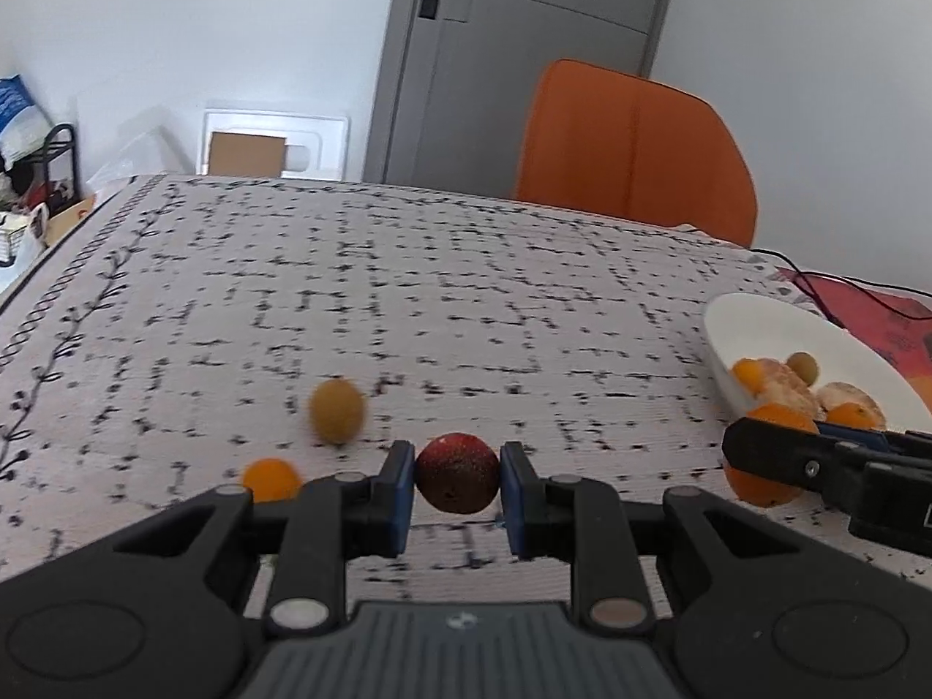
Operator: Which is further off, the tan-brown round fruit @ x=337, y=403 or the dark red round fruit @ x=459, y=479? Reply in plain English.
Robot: The tan-brown round fruit sits farther back.
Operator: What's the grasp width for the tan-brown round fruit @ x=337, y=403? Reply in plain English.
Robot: roughly 0.9 inches
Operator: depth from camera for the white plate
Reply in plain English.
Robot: Close to 14.1 inches.
